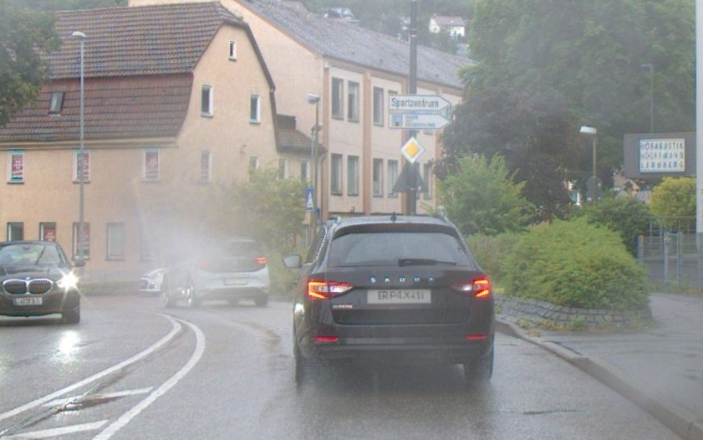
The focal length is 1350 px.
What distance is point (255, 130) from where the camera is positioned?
62.1 metres

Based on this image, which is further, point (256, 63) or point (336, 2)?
point (256, 63)

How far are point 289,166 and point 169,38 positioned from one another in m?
8.84

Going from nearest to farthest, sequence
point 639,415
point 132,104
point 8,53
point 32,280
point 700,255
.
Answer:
point 639,415
point 32,280
point 700,255
point 8,53
point 132,104

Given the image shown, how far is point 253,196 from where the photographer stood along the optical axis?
58371 millimetres

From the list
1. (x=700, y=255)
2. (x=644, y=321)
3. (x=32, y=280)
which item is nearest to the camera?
(x=644, y=321)

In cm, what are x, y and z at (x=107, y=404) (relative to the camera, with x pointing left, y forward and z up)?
(195, 1089, -140)

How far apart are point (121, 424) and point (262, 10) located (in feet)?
201

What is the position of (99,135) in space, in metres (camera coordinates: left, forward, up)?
(10.82, 58.21, 3.42)

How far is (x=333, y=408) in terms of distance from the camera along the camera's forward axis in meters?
10.4

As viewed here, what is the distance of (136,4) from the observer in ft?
241

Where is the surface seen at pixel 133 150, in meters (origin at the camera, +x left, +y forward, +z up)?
(9.27, 57.77, 2.84)

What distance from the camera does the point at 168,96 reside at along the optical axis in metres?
57.7

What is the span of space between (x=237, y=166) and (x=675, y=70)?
67.2 feet

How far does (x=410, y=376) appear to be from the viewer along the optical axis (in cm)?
1086

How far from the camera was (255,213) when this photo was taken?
189ft

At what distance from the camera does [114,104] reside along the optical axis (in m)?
58.7

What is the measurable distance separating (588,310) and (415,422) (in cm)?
821

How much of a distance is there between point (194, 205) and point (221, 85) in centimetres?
545

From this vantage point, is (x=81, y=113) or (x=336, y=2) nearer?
(x=336, y=2)

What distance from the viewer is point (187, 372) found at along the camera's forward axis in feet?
43.5

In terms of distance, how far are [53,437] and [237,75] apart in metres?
52.0

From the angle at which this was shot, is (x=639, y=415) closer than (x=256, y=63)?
Yes
